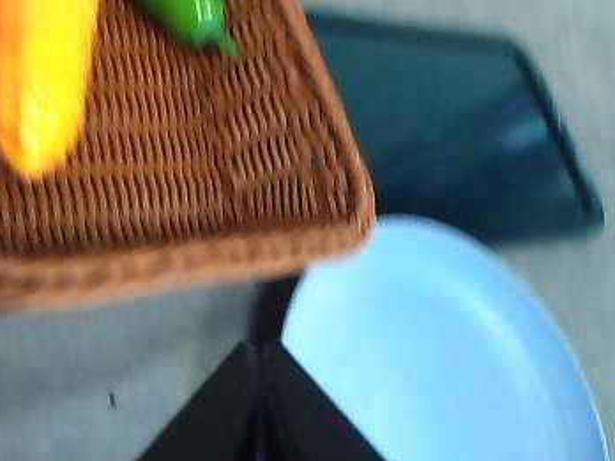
Prompt: Would the centre of the photo get closer to the corn if the corn were nudged slightly rightward?
Response: yes

Prompt: Would the corn survive a crop that discards everything to the left of the gripper?
Response: no

